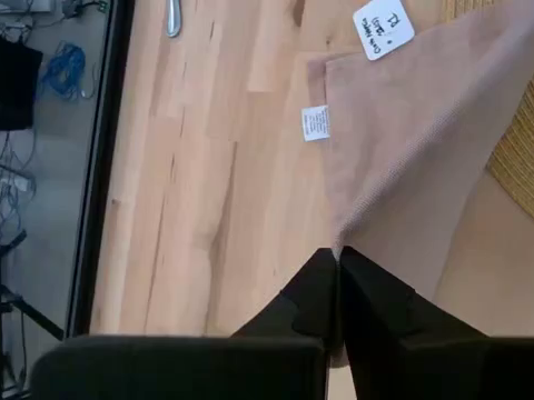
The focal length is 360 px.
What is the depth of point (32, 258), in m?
2.123
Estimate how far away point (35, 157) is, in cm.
211.5
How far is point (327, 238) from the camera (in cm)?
28.9
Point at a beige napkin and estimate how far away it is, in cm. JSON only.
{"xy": [424, 103], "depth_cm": 25.2}
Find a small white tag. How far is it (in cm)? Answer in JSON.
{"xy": [315, 115], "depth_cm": 29.5}
